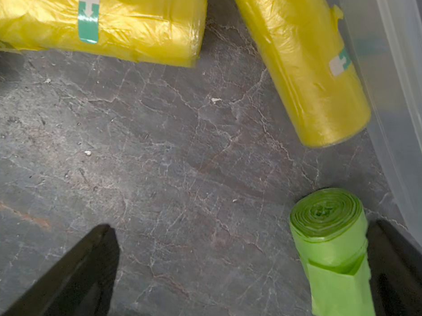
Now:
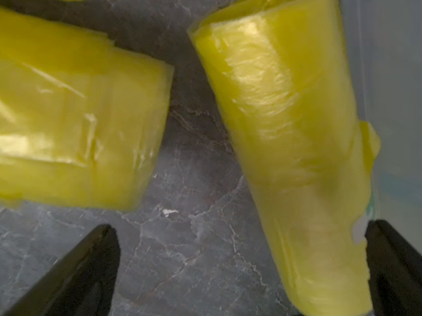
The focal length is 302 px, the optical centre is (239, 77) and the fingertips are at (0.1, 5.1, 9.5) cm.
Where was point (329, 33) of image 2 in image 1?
out of view
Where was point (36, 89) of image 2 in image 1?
out of view
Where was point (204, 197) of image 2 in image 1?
[238, 89]
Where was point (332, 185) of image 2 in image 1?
[309, 33]
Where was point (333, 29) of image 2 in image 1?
out of view
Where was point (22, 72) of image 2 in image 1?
out of view
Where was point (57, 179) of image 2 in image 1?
[154, 30]
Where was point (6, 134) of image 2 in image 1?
[129, 4]
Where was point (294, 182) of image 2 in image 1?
[284, 33]
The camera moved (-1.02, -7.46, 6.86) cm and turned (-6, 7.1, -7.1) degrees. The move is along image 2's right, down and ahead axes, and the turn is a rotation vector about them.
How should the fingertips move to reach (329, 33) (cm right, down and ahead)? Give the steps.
Match in image 1: out of view, so can't triangulate
Depth by eye ≈ 9.7 cm
Right of the camera = (x - centre x) * depth / focal length = (329 - 239) * 9.7 / 302 = 2.9 cm
Down from the camera = (y - centre y) * depth / focal length = (33 - 77) * 9.7 / 302 = -1.4 cm
Offset = (right, down, depth) - fingertips = (2.9, -1.4, 9.7) - (0.1, 5.1, 9.5) = (2.8, -6.5, 0.2) cm
Between the fingers? no
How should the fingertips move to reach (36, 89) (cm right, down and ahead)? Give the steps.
Match in image 1: out of view, so can't triangulate
Depth by eye ≈ 8.4 cm
Right of the camera = (x - centre x) * depth / focal length = (36 - 239) * 8.4 / 302 = -5.6 cm
Down from the camera = (y - centre y) * depth / focal length = (89 - 77) * 8.4 / 302 = 0.3 cm
Offset = (right, down, depth) - fingertips = (-5.6, 0.3, 8.4) - (0.1, 5.1, 9.5) = (-5.7, -4.8, -1.1) cm
Between the fingers? no
